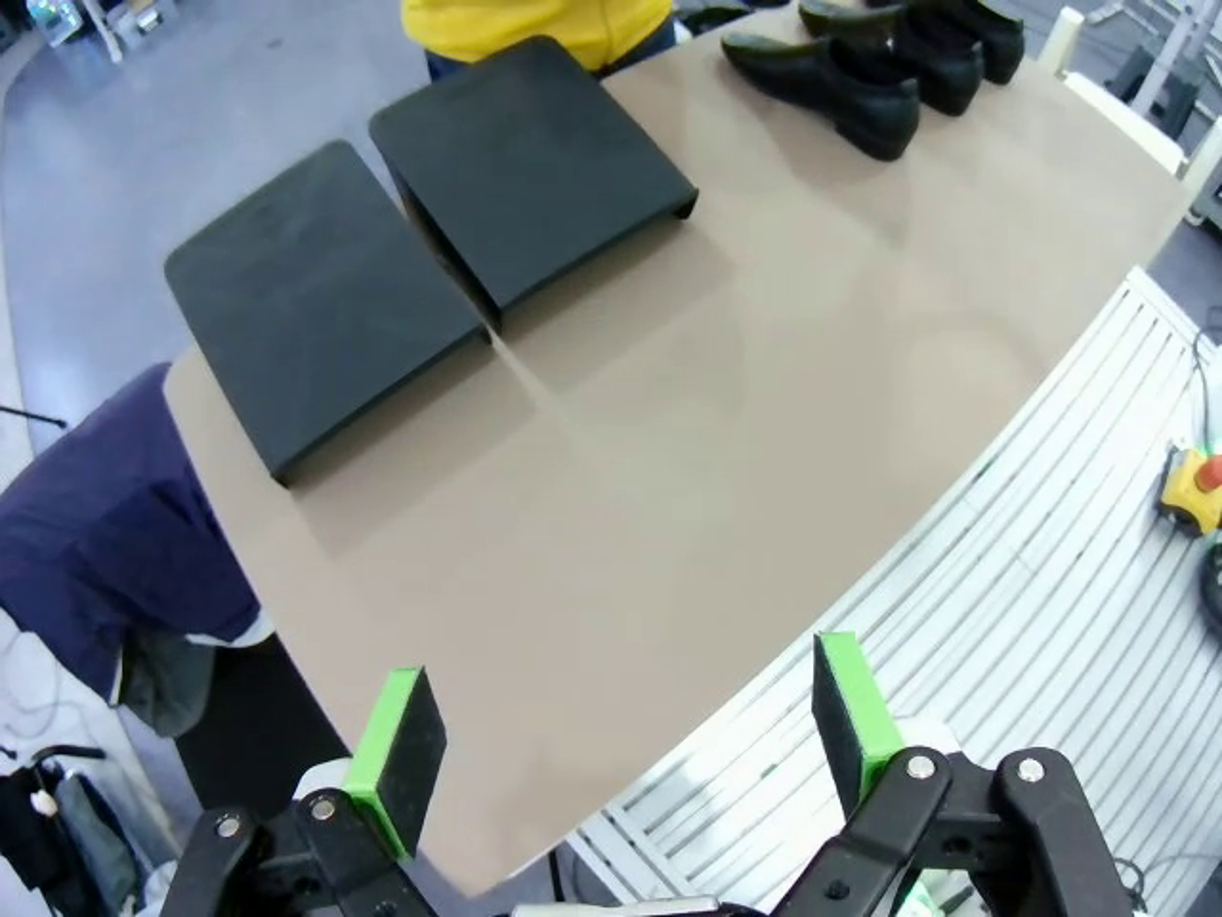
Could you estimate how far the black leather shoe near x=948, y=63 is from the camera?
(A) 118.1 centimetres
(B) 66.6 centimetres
(B)
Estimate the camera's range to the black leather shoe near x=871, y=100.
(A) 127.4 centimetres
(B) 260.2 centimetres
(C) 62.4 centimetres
(C)
